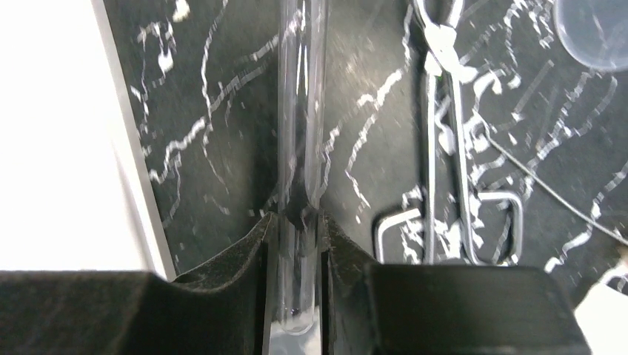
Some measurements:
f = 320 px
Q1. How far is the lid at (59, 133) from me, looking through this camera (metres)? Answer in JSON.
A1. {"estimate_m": 0.128}

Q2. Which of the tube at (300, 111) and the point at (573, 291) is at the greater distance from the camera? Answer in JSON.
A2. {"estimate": "point at (573, 291)"}

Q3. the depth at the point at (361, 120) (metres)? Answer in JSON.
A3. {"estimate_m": 0.147}

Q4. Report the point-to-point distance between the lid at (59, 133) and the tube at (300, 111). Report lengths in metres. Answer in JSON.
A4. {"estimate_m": 0.098}

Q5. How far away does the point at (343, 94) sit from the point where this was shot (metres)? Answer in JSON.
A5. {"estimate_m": 0.143}

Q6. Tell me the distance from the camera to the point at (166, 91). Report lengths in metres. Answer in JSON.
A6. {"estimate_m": 0.139}

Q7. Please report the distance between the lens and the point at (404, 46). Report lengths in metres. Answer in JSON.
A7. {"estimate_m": 0.138}

